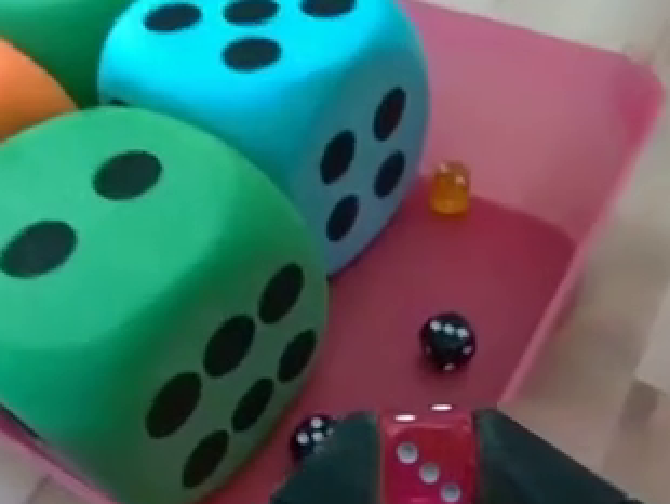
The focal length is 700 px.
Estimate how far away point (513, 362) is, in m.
0.226
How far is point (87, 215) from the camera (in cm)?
15.9
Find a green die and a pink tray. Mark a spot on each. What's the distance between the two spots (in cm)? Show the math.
Green die: pixel (111, 286), depth ≈ 14.6 cm
Pink tray: pixel (547, 102), depth ≈ 23.0 cm
Gap across the image ≈ 13.0 cm
Depth gap = 23.0 − 14.6 = 8.4 cm
Total distance = √(gap across the image² + depth gap²) = √(13.0² + 8.4²) = 15.5 cm
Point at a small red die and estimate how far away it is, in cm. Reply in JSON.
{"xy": [429, 438], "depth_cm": 9.8}
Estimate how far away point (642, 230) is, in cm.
25.8
